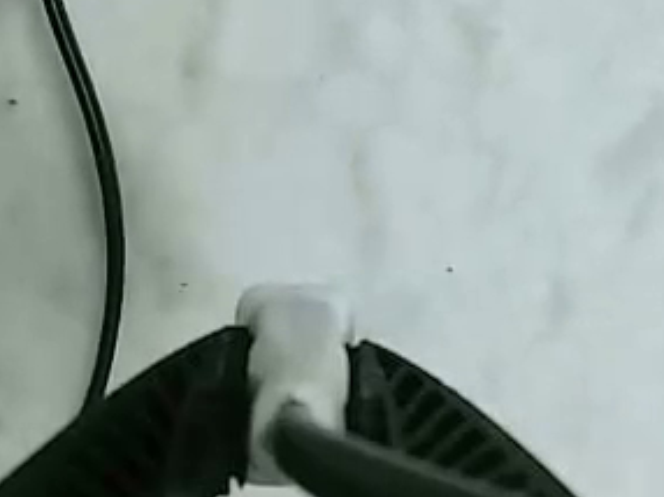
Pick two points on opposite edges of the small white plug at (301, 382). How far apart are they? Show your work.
Physical size ~ 1.2 cm
Edges: (248, 386), (348, 380)
Apparent size = sqrt((348 - 248)**2 + (386 - 380)**2) = 100 px
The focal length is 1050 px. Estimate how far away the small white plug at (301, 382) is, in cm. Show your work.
Depth = focal length * physical size / apparent size = 1050 * 1.2 / 100 = 12.6 cm
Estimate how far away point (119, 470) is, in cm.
10.9
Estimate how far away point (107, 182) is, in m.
0.21
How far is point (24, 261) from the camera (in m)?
0.21
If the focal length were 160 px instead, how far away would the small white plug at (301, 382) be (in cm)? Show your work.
Depth = focal length * physical size / apparent size = 160 * 1.2 / 100 = 1.9 cm
